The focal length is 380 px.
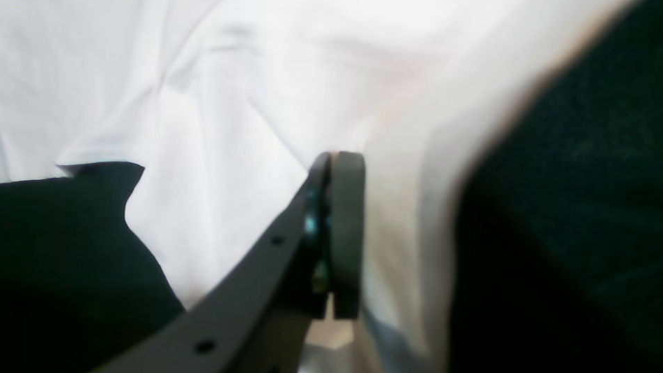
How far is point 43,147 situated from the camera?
189 millimetres

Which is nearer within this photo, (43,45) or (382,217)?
(382,217)

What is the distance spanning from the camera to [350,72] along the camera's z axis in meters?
0.107

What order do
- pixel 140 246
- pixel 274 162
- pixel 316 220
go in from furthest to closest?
1. pixel 140 246
2. pixel 274 162
3. pixel 316 220

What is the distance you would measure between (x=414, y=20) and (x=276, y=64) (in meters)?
0.042

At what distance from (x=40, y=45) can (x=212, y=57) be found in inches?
3.58

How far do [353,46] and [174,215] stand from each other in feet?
0.324

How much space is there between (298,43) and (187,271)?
0.105 metres

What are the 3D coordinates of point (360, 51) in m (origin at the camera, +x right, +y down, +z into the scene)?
(0.008, -0.035, 0.103)

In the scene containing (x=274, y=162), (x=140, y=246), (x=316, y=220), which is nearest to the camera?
(x=316, y=220)

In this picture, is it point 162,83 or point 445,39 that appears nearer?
point 445,39

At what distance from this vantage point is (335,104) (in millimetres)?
112

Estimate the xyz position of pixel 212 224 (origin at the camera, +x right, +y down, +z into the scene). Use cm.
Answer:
(-4.5, 1.5, 14.8)

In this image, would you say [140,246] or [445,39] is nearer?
[445,39]

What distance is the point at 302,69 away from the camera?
112 mm

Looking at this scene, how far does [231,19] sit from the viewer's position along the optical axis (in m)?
0.119

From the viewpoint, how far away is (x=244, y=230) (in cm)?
14.1

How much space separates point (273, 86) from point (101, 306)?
16.5cm

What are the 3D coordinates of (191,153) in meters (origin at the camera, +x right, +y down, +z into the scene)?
(-0.050, -0.012, 0.143)

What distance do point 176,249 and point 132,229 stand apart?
2.5 cm

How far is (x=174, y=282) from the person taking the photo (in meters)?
0.169

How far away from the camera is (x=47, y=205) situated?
0.200 metres

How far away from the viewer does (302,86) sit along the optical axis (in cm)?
11.4
